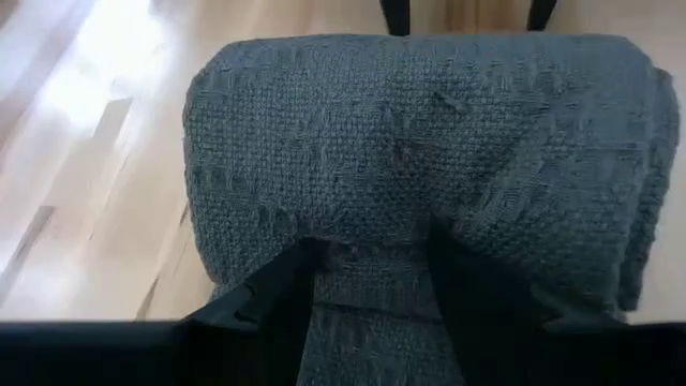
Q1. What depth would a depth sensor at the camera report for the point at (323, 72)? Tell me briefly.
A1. 0.098 meters, roughly.

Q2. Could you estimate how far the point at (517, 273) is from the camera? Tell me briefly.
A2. Looks like 0.089 meters.

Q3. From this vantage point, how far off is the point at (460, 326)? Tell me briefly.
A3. The depth is 0.086 meters.

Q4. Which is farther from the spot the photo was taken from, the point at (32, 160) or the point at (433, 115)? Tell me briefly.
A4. The point at (32, 160) sits farther back.

